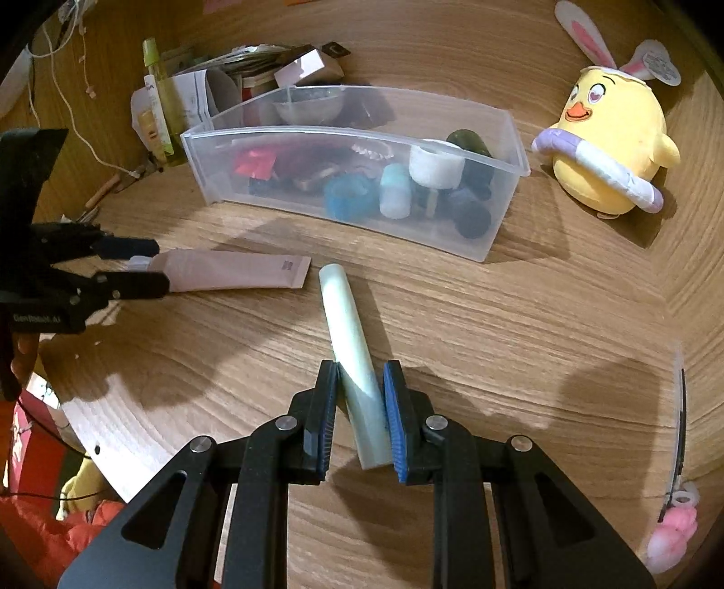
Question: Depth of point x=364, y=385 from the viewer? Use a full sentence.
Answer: Point x=364, y=385 appears at a camera distance of 11.2 centimeters.

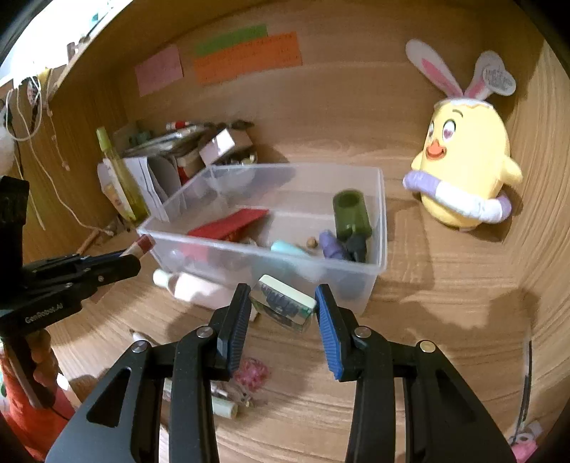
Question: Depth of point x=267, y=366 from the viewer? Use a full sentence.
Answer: Point x=267, y=366 appears at a camera distance of 16.6 centimeters.

